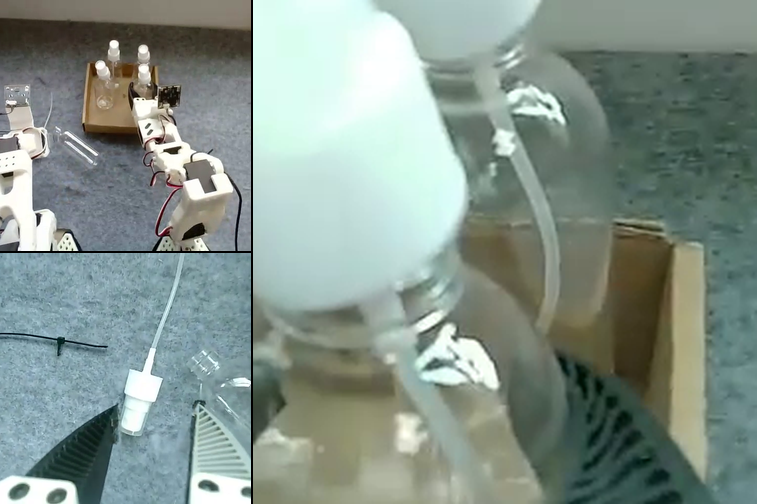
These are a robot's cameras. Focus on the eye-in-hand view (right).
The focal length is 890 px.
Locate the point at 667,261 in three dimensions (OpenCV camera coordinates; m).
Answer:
(0.033, 0.002, 0.186)

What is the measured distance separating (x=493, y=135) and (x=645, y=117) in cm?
18.1

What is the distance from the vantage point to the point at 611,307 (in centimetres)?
19.6

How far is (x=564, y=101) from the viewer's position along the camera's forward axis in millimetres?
134

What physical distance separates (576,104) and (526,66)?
1.5cm

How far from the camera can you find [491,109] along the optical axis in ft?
0.410

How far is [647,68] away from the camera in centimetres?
32.6

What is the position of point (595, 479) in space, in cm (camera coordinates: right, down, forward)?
(0.9, 2.4, 9.7)

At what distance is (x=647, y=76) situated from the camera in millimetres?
321

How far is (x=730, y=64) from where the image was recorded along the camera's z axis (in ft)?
1.057

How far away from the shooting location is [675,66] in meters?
0.324

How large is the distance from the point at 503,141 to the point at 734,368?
4.31 inches

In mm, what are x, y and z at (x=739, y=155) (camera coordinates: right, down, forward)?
(72, -30, 280)

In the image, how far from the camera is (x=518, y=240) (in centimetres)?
14.4

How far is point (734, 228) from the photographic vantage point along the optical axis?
25.4cm
